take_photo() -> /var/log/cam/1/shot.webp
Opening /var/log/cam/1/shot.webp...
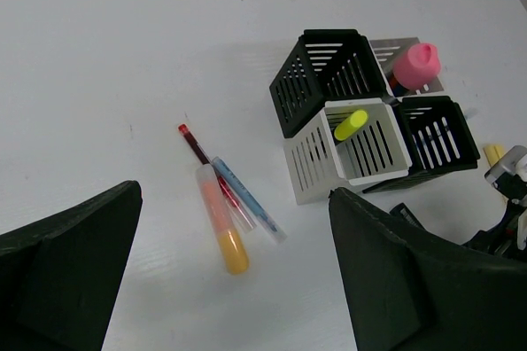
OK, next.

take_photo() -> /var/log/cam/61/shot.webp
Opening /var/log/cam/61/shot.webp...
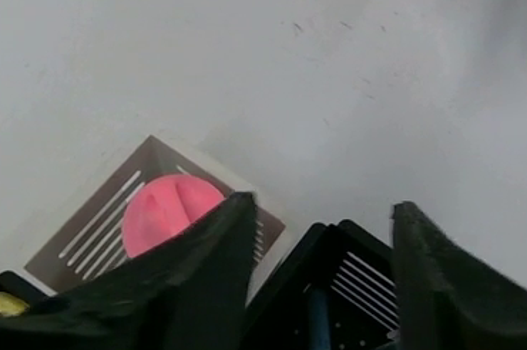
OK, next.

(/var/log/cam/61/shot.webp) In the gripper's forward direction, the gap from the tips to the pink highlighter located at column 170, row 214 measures 2.9 centimetres.
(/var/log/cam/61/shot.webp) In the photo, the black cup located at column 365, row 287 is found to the right of the gripper.
